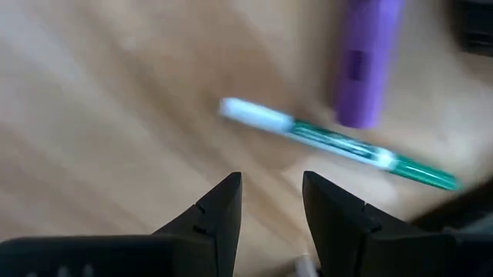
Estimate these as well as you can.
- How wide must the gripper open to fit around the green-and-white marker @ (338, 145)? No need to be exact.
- I'd say 10 millimetres.
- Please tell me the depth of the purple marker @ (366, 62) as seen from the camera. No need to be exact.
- Roughly 99 millimetres from the viewpoint.
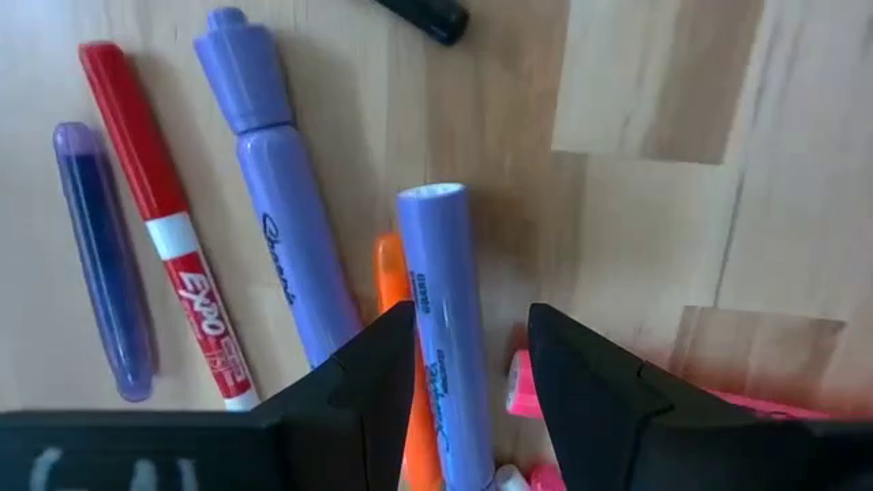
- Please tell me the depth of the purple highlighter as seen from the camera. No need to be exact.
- Roughly 115 millimetres from the viewpoint.
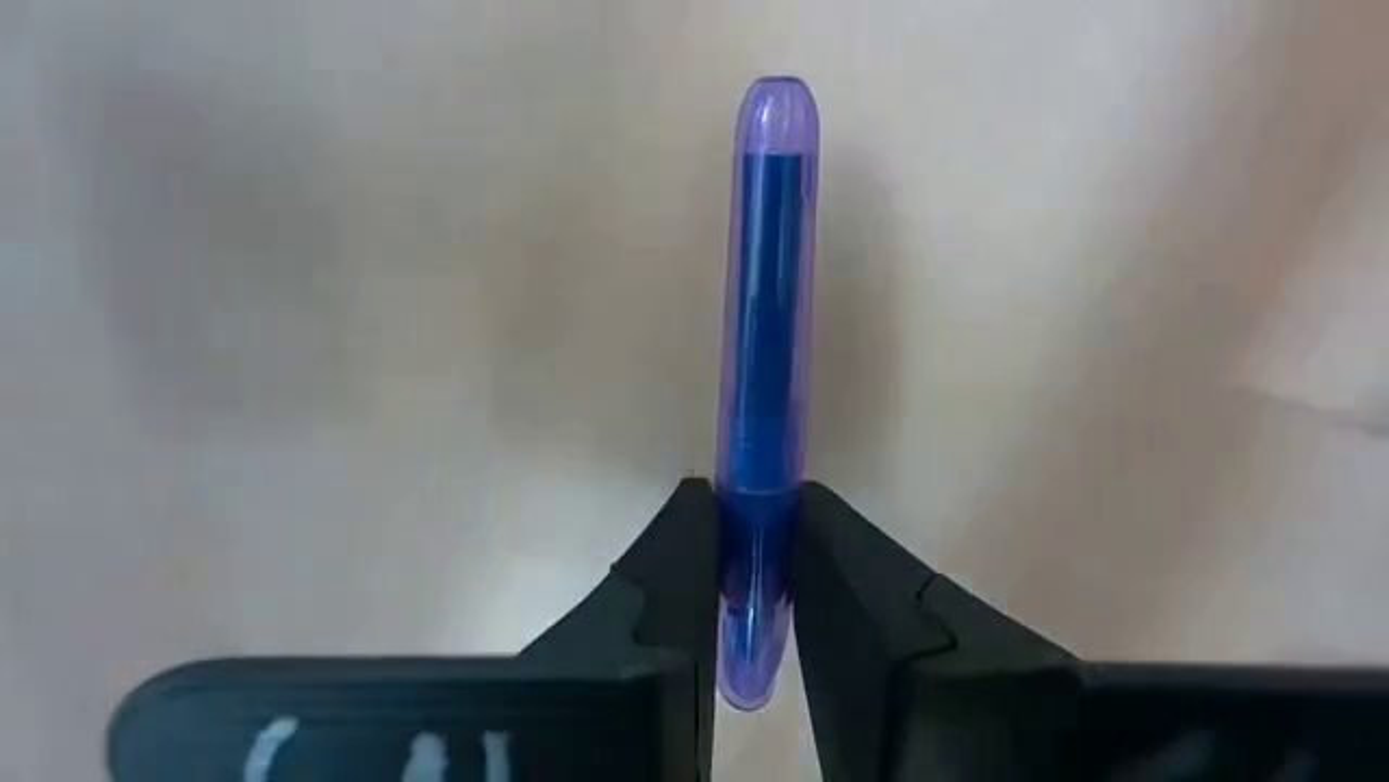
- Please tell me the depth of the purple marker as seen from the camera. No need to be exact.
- Roughly 84 millimetres from the viewpoint.
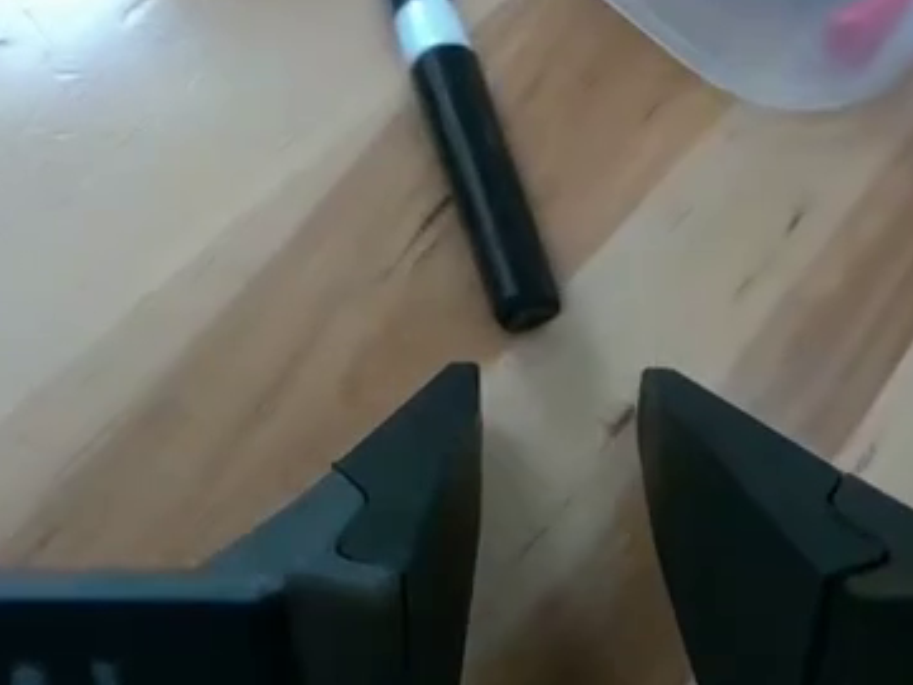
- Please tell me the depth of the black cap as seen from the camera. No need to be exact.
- Roughly 134 millimetres from the viewpoint.
